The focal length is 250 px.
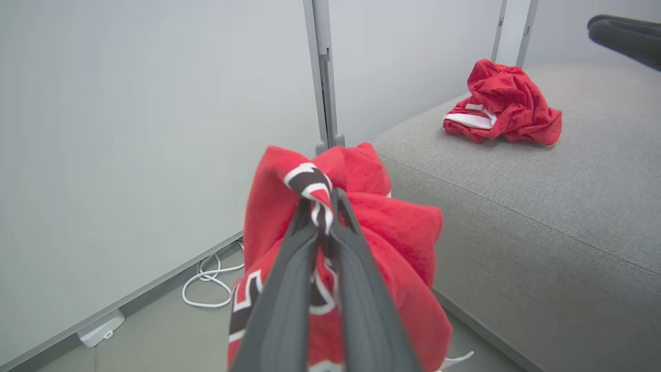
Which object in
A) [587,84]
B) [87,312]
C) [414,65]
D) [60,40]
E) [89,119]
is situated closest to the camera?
[60,40]

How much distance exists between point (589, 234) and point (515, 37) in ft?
4.108

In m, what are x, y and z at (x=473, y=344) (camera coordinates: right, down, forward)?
(0.285, 0.334, 0.492)

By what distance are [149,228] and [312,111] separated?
1.663 feet

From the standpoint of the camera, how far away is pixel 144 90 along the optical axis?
0.468 meters

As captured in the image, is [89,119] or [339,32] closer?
[89,119]

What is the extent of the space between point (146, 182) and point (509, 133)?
707mm

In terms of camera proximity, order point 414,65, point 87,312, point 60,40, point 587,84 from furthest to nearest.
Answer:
point 414,65 → point 587,84 → point 87,312 → point 60,40

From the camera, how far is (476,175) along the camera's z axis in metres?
0.386

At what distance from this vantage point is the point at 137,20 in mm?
423

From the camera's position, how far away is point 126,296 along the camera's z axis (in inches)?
23.03

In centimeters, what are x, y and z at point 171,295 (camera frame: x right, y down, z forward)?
(-43.0, 31.5, 66.1)

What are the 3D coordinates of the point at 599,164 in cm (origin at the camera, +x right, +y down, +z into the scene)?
(38.5, -2.1, 34.5)

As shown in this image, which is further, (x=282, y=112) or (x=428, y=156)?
(x=282, y=112)

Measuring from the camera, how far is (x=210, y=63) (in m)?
0.523

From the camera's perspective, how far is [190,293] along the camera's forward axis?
66.3 cm

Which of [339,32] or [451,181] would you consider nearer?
[451,181]

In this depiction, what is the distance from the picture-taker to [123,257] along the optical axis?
0.551 metres

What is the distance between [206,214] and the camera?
644 mm

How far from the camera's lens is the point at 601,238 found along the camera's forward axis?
274mm

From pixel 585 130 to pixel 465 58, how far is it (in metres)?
0.881

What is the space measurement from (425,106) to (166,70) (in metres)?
0.963

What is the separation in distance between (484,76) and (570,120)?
0.655 ft
